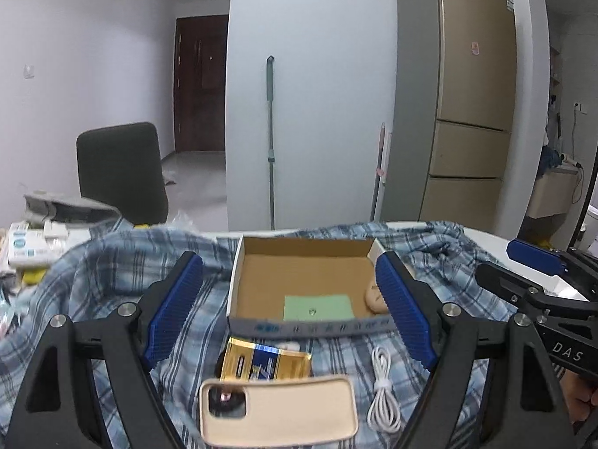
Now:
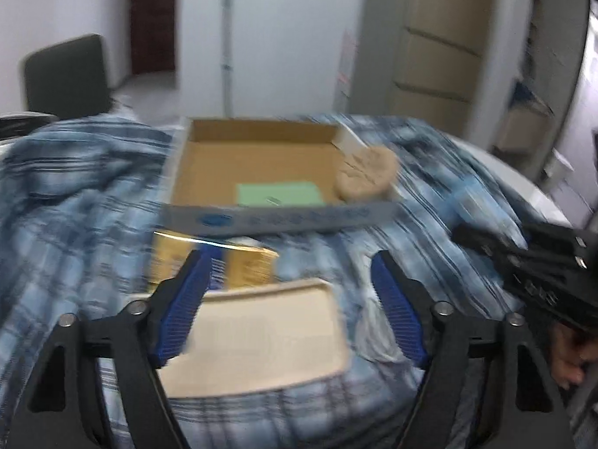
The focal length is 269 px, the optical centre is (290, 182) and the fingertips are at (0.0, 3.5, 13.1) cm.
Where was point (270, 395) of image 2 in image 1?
out of view
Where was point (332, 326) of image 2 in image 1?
[350, 407]
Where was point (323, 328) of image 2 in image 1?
[343, 408]
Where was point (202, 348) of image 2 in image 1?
[252, 418]
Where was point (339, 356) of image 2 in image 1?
[353, 426]
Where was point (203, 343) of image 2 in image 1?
[253, 415]
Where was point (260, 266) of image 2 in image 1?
[303, 367]
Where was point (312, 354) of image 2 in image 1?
[333, 424]
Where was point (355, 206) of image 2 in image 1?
[379, 317]
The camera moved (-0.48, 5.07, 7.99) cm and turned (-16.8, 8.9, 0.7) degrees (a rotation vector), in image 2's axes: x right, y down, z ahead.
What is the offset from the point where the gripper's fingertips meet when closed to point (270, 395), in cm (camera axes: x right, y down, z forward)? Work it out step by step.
In image 1: out of view, so can't triangulate
Depth: about 13.7 cm
Right of the camera: about -1.3 cm
Down from the camera: about 14.1 cm
From the fingertips = (right, down, depth) - fingertips = (-1.3, 14.1, 13.7) - (0.0, 3.5, 13.1) = (-1.3, 10.6, 0.6) cm
Between the fingers? no
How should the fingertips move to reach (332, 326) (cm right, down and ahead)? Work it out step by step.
In image 1: (350, 407)
Lens distortion: too large to triangulate
Depth: about 16.9 cm
Right of the camera: about 3.0 cm
Down from the camera: about 10.2 cm
From the fingertips = (right, down, depth) - fingertips = (3.0, 10.2, 16.9) - (0.0, 3.5, 13.1) = (3.0, 6.7, 3.8) cm
Between the fingers? no
